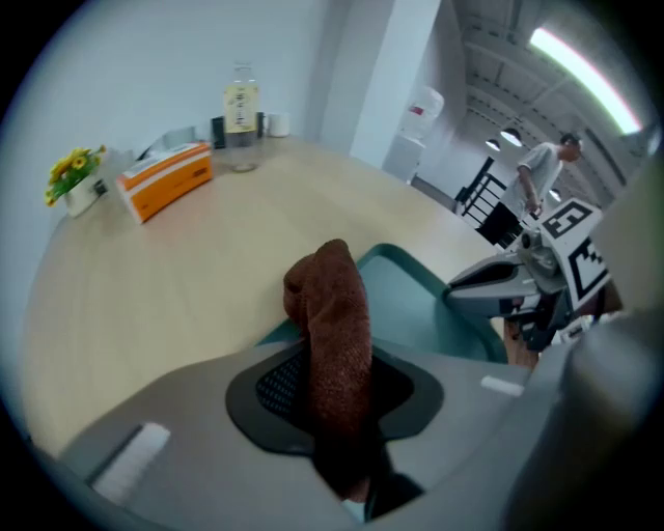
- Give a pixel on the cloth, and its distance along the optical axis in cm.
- x=330, y=302, 9.7 cm
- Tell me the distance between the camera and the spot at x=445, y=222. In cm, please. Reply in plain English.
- The z-distance from the camera to the spot at x=445, y=222 is 32.9 cm.
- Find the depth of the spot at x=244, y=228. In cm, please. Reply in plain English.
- From the viewpoint of this photo, the spot at x=244, y=228 is 18.4 cm away.
